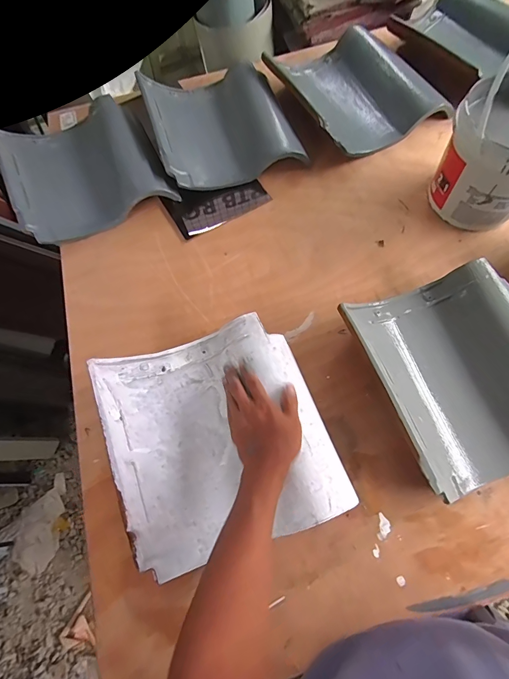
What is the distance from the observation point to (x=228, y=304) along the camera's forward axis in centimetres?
67.1

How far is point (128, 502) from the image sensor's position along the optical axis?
474mm

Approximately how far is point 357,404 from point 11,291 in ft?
4.320

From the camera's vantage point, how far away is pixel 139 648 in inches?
18.11

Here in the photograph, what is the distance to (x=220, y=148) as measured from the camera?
0.784m

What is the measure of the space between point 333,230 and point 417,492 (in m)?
0.479

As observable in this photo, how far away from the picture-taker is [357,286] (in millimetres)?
659

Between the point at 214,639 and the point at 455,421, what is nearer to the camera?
the point at 214,639

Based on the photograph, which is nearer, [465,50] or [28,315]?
[465,50]

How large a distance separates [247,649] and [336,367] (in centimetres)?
40.2

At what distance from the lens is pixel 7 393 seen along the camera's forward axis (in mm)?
1288

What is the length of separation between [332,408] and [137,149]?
2.165 ft

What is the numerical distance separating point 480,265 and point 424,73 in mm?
557

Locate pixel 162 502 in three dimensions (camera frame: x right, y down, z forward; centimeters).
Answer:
(-12.9, 22.8, 50.4)

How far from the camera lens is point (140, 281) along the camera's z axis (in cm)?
69.5

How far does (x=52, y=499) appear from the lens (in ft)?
4.219

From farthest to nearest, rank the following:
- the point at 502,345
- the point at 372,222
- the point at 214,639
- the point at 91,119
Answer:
the point at 91,119, the point at 372,222, the point at 502,345, the point at 214,639

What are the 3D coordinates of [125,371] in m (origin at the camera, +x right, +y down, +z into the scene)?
(-0.206, 0.051, 0.576)

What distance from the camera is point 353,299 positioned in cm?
64.8

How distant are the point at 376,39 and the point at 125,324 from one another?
0.876 m

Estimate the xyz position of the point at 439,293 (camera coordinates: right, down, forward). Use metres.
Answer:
(0.314, -0.078, 0.611)

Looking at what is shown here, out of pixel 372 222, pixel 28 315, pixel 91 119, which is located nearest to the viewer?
pixel 372 222

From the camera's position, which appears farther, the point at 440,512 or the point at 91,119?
the point at 91,119
